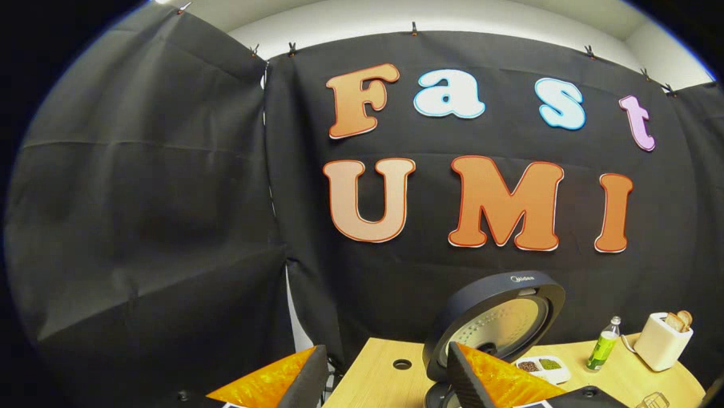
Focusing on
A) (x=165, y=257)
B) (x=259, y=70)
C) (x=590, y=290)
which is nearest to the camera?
(x=165, y=257)

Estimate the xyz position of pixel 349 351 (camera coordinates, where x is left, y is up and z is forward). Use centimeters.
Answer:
(7.5, -78.9, 103.1)

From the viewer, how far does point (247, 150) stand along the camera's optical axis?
2.898ft

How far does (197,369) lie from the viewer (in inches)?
18.33

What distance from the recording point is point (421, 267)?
2.646 ft

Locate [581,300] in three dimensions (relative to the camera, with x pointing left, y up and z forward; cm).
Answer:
(-76.9, -35.3, 58.4)

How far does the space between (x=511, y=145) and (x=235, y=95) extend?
0.993 m

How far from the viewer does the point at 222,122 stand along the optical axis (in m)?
0.757

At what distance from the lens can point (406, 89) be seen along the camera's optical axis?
0.815 metres

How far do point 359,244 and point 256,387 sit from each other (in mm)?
834

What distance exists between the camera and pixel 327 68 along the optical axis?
0.921m

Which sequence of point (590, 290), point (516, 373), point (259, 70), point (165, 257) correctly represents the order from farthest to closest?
point (259, 70)
point (590, 290)
point (165, 257)
point (516, 373)

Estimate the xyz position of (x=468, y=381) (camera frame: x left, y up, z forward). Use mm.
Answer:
(-48, -91, 83)

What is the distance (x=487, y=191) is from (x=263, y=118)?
3.067 ft

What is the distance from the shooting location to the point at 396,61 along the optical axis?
2.712 feet

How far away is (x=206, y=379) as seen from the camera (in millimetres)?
478

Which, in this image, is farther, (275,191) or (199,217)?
(275,191)

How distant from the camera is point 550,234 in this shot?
0.644 metres

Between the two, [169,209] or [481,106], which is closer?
[169,209]

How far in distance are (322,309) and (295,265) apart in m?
0.256

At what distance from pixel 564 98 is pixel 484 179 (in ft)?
1.618

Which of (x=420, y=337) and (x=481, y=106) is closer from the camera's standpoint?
(x=481, y=106)

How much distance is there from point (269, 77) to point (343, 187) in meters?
0.715
